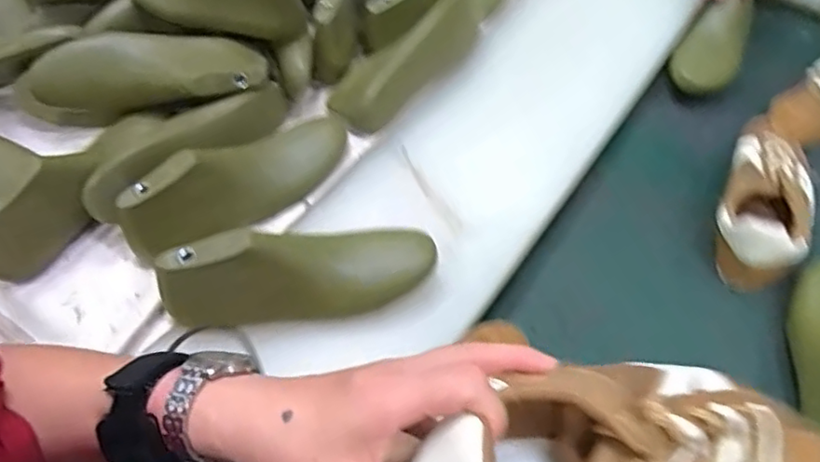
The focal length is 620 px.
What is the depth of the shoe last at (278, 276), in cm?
61.1
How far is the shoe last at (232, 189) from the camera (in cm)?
68.4
